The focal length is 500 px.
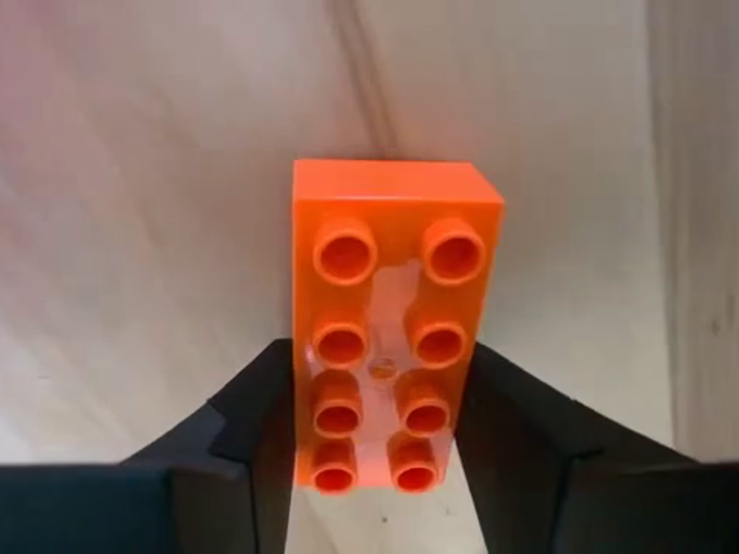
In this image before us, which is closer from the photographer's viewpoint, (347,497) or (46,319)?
(46,319)

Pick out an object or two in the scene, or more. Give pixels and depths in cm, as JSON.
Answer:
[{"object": "orange studded plastic brick", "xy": [388, 333], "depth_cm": 8.9}]

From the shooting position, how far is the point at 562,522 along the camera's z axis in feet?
0.205

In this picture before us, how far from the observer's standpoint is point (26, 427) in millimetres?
128

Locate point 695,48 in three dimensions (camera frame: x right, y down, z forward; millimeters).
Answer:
(55, -39, 89)

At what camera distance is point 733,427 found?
0.126 meters

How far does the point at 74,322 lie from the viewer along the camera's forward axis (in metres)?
0.113

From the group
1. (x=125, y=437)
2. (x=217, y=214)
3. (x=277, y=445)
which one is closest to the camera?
(x=277, y=445)

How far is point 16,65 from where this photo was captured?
8.8 cm

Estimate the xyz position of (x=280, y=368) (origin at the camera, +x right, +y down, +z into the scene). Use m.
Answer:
(-0.016, 0.016, 0.088)

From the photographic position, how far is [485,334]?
0.114 metres

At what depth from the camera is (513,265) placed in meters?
0.106

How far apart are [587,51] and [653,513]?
2.90 inches

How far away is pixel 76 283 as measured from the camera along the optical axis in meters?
0.108

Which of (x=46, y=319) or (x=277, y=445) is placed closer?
(x=277, y=445)

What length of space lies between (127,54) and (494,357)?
0.087 meters

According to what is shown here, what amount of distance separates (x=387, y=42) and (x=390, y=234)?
0.035m

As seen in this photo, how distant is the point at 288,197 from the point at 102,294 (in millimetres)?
50
